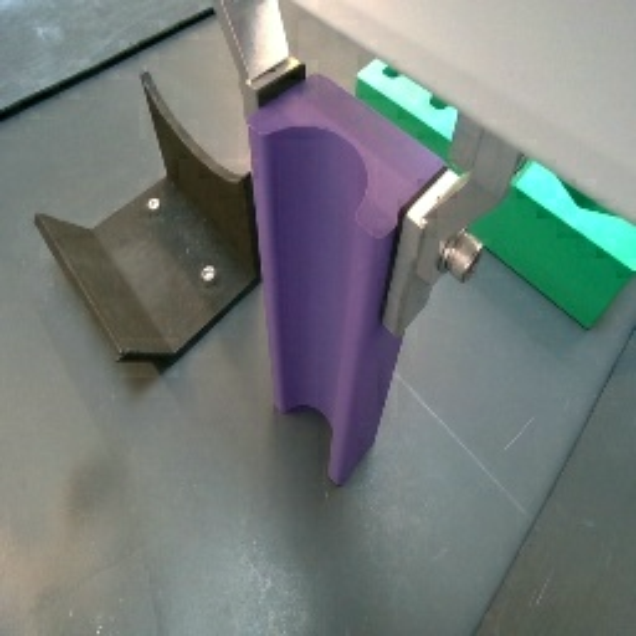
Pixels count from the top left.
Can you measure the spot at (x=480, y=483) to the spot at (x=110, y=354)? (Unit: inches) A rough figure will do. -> 10in
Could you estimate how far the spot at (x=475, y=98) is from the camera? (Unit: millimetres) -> 70mm
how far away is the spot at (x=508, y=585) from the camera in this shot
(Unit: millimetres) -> 196mm
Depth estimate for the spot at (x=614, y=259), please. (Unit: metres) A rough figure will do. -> 0.24m
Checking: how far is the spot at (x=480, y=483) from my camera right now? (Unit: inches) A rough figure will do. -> 9in
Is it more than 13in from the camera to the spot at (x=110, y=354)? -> nope
